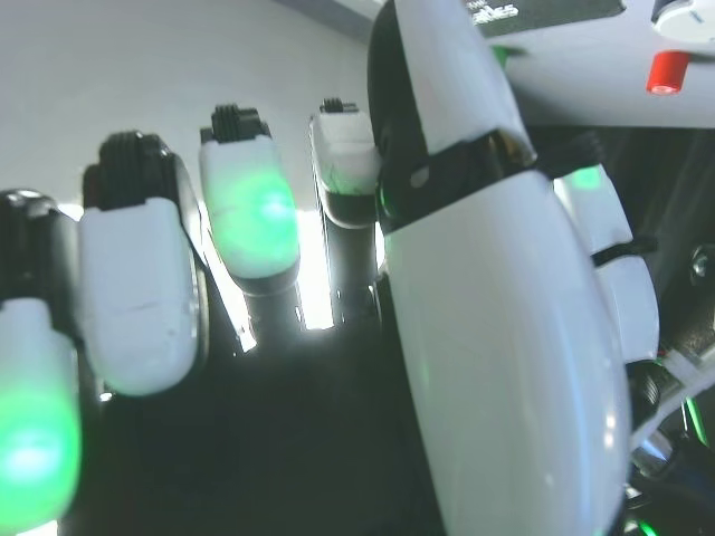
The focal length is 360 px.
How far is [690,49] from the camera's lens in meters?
0.293

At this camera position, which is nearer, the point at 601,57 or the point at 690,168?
the point at 601,57

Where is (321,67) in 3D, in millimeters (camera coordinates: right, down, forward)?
(-41, -238, 378)

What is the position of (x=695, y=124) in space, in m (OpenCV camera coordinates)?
(0.461, -0.224, 0.457)

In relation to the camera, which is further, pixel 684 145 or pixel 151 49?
pixel 684 145

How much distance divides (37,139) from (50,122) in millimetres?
17

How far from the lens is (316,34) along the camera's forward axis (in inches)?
14.21

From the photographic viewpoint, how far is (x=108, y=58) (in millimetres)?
277

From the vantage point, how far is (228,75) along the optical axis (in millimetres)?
333

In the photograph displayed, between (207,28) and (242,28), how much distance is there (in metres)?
0.033

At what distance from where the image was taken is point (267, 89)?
14.10 inches

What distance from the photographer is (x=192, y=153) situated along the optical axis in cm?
34.5

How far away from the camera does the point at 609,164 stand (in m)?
0.592

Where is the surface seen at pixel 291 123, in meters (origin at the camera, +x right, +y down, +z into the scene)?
(-0.075, -0.180, 0.387)

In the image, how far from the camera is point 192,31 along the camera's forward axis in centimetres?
30.2

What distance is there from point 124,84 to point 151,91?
0.069ft

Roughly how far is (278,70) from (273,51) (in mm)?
17

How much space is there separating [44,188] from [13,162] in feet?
0.089

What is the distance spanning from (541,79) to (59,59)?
488 millimetres

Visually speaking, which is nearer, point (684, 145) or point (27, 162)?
point (27, 162)

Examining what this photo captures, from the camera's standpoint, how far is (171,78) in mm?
309
